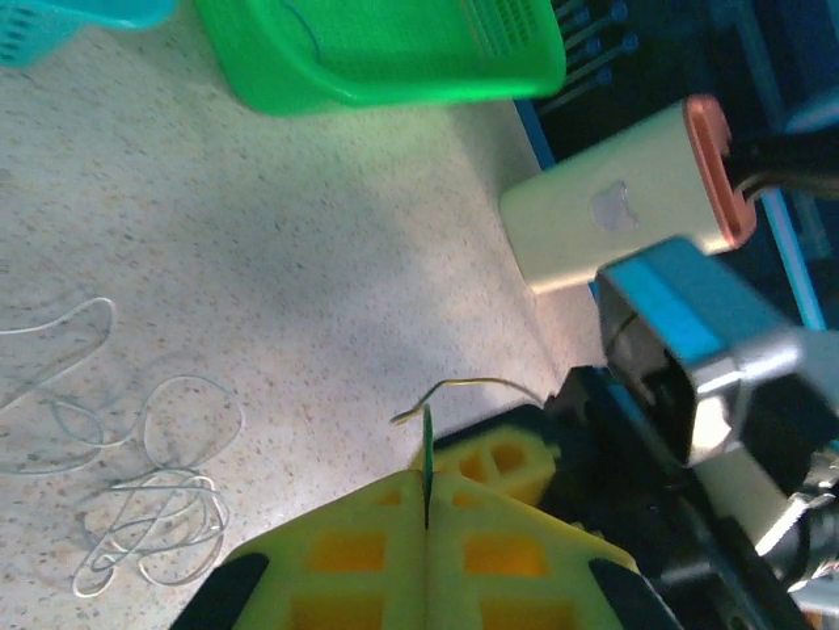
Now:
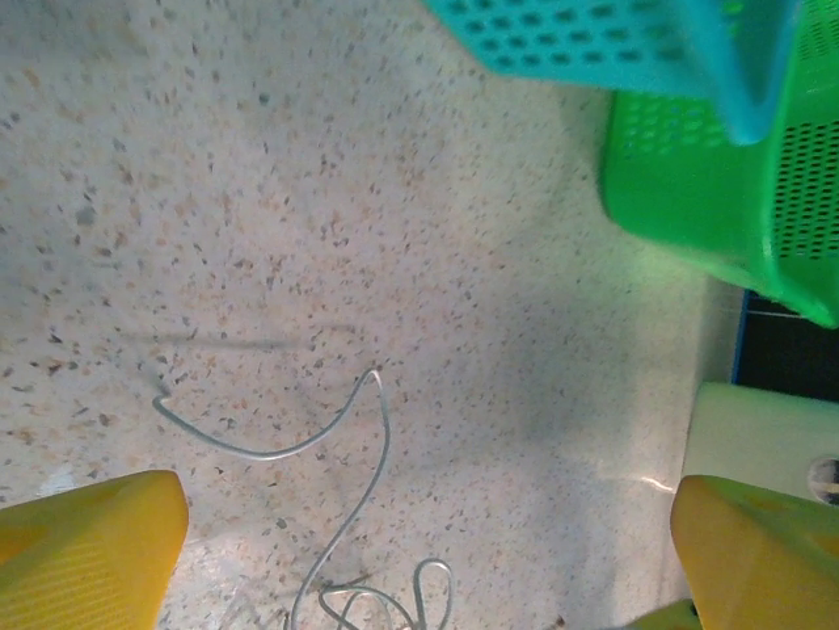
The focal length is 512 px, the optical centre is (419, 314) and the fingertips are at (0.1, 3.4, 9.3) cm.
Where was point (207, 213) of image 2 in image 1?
out of view
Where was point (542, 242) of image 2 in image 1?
[191, 166]
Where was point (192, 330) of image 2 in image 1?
out of view
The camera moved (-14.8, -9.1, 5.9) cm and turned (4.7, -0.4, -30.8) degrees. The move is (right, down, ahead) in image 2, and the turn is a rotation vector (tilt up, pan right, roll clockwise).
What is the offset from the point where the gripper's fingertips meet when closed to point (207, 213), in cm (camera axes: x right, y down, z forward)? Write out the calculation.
Match in image 1: out of view, so can't triangulate
Estimated depth ≈ 15.0 cm
Right of the camera = (x - centre x) · depth / focal length = (207 - 419) · 15.0 / 512 = -6.2 cm
Down from the camera = (y - centre y) · depth / focal length = (213 - 314) · 15.0 / 512 = -3.0 cm
From the fingertips = (right, down, depth) - fingertips = (-6.2, -3.0, 15.0) - (0.1, 3.4, 9.3) = (-6.3, -6.4, 5.7) cm
Is that point where the fingertips would close? no
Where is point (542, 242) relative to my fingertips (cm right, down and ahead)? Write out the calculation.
Match in image 1: (191, 166)
Lens distortion: small
With the camera's turn undone = (191, 166) rotated by (-4.7, 0.4, 30.8) degrees = (295, 118)
Parallax in x = 295 - 542 = -247 px
Pixels from centre = 295 - 419 = -124 px
Depth = (focal length · move right - pixels from centre · move ahead) / parallax = (512 · (-14.8) - (-124) · 5.9) / (-247) = (-7577.6 - (-731.6)) / (-247) = -6846 / (-247) = 27.7 cm
Right of the camera = (x - centre x) · depth / focal length = (542 - 419) · 27.7 / 512 = 6.7 cm
Down from the camera = (y - centre y) · depth / focal length = (242 - 314) · 27.7 / 512 = -3.9 cm
From the fingertips = (right, down, depth) - fingertips = (6.7, -3.9, 27.7) - (0.1, 3.4, 9.3) = (6.6, -7.3, 18.4) cm
Is that point where the fingertips would close? no
